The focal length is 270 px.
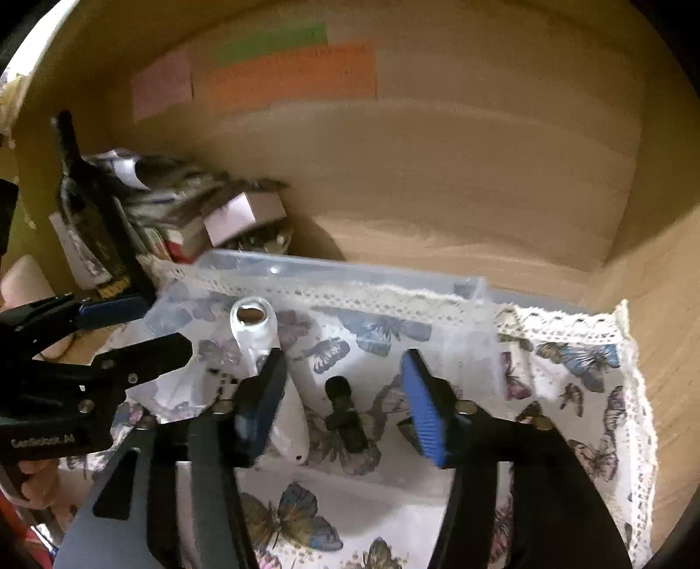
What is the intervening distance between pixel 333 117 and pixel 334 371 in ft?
0.81

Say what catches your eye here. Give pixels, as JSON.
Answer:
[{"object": "clear bin", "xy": [341, 274]}]

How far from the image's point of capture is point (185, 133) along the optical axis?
0.926 feet

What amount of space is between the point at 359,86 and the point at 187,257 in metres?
0.27

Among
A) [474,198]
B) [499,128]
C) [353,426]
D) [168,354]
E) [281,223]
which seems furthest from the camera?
[281,223]

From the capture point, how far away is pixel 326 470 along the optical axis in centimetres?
15.6

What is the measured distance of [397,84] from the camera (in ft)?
0.65

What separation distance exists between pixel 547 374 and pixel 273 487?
0.817 feet

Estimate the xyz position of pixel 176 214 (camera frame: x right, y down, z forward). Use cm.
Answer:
(-18.1, -8.2, 24.3)

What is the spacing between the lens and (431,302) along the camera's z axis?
264mm

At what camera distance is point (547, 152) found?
0.617 ft

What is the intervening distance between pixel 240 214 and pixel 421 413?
0.838 ft

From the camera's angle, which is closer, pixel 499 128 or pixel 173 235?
pixel 499 128

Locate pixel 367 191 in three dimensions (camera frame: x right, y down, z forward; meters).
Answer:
(0.027, -0.110, 0.285)

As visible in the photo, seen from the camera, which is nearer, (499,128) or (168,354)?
(168,354)

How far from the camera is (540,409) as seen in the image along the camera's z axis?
0.17 meters

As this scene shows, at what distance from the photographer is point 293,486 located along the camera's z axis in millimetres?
147

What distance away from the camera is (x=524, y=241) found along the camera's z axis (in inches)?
10.22
